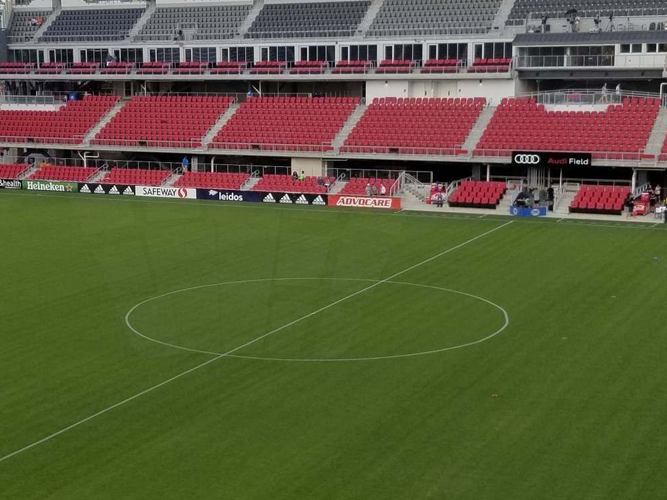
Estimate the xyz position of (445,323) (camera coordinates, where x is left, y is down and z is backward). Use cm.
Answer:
(-280, 186, -2840)

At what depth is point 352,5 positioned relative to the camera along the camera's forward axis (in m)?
63.1

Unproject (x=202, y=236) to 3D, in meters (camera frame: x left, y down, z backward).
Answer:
(5.09, -0.51, -42.35)

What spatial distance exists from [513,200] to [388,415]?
28850mm

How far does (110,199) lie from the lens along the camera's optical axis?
54780mm

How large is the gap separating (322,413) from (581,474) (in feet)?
17.1

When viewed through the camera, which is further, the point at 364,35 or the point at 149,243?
the point at 364,35

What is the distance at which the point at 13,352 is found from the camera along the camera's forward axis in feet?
83.5

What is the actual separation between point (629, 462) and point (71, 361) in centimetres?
1239

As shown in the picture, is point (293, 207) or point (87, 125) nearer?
point (293, 207)

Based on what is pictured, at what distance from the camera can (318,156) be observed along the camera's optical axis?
5469 centimetres

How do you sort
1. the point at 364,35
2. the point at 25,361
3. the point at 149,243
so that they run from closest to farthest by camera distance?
the point at 25,361 → the point at 149,243 → the point at 364,35

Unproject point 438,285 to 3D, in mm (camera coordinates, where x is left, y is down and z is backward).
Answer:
(-3081, 1041, -33216)

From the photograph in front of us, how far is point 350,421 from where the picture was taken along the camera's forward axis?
20.9 metres

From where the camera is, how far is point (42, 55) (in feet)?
225

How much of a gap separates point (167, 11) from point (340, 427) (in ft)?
168

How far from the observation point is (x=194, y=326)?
28.1m

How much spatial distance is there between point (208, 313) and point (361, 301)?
14.4ft

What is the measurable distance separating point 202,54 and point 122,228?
20.5 metres

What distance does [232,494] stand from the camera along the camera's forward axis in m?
17.4

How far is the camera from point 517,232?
43377 mm

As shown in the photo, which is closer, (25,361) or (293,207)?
(25,361)

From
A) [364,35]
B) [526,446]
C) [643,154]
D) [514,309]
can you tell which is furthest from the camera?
[364,35]
